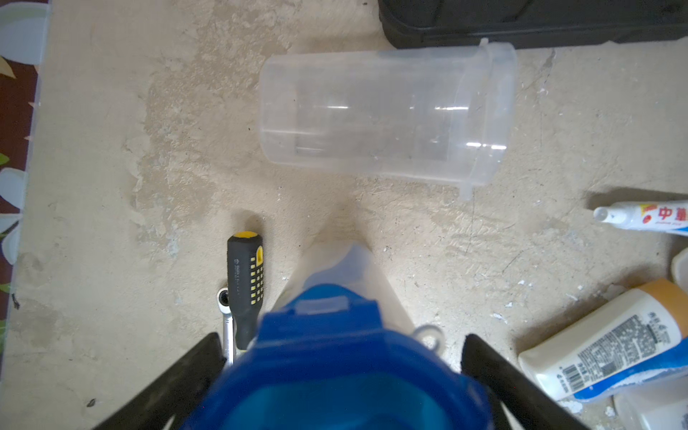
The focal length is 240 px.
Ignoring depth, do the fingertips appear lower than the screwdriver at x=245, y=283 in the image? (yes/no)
yes

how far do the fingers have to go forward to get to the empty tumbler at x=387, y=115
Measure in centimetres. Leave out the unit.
7.7

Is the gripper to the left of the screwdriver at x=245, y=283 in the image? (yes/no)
no

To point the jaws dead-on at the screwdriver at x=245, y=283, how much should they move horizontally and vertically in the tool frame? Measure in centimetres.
left 7.6, down 4.4

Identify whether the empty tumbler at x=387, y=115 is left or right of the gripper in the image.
right

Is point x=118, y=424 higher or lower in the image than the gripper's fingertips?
lower

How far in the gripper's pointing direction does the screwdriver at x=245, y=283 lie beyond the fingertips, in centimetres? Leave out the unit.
8.4

